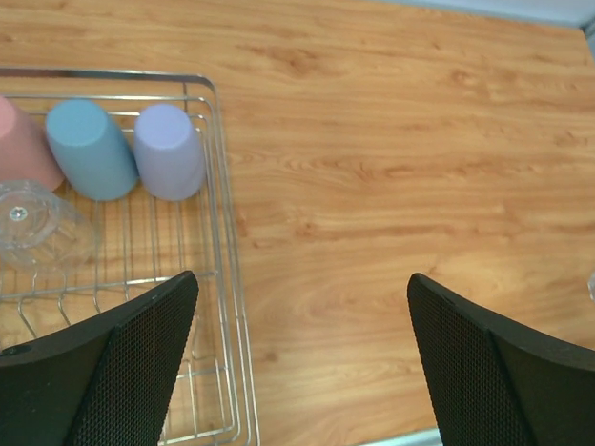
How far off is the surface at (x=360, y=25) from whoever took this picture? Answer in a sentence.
The surface at (x=360, y=25) appears at a camera distance of 64.8 cm.
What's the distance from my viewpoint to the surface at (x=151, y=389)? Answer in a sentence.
The distance from the camera to the surface at (x=151, y=389) is 10.3 cm.
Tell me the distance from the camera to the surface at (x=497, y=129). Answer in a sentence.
The depth of the surface at (x=497, y=129) is 65.4 cm.
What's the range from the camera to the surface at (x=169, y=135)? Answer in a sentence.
Relative to the camera, the surface at (x=169, y=135) sits at a depth of 36.1 cm.
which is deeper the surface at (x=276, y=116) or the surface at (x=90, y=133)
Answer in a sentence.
Given the surface at (x=276, y=116) and the surface at (x=90, y=133), the farther one from the lens is the surface at (x=276, y=116).
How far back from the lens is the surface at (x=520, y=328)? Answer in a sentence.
The image puts the surface at (x=520, y=328) at a depth of 8.7 cm.
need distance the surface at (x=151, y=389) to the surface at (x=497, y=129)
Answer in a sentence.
The direct distance between the surface at (x=151, y=389) and the surface at (x=497, y=129) works out to 71.3 cm.
